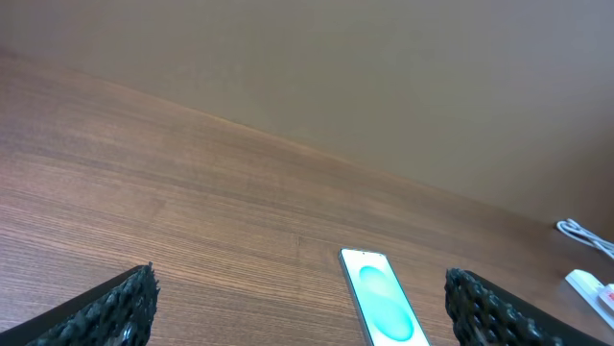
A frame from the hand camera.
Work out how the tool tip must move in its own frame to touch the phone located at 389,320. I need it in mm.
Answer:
87 mm right, 211 mm down and 156 mm forward
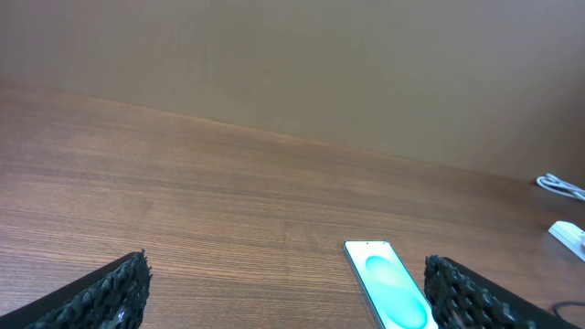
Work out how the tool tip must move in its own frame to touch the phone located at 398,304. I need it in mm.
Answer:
114 mm right, 200 mm down and 147 mm forward
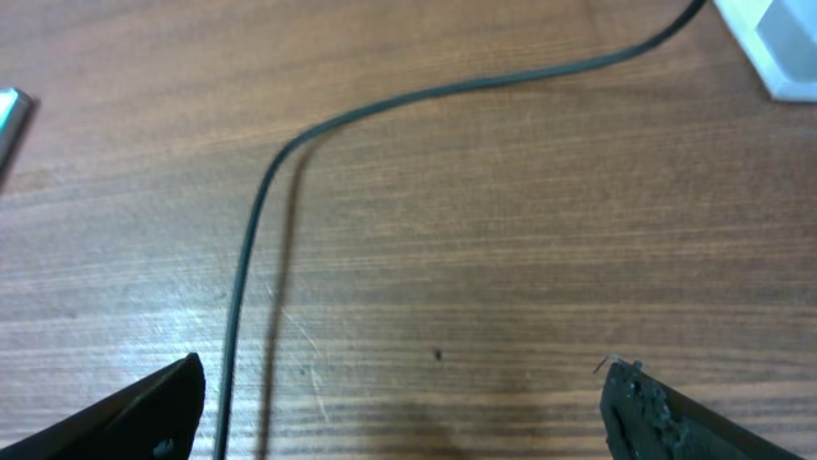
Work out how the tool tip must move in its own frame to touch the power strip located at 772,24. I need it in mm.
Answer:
134 mm right, 77 mm up and 97 mm forward
